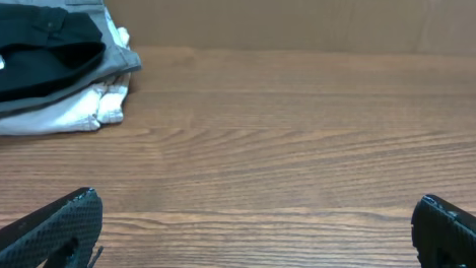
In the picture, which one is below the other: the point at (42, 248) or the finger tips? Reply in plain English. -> The point at (42, 248) appears below the finger tips in the picture.
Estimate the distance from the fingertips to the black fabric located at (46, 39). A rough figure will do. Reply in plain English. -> The black fabric located at (46, 39) is located 40 centimeters from the end effector's fingertips.
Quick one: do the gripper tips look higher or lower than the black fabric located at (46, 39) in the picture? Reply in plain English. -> The gripper tips are lower in the picture.
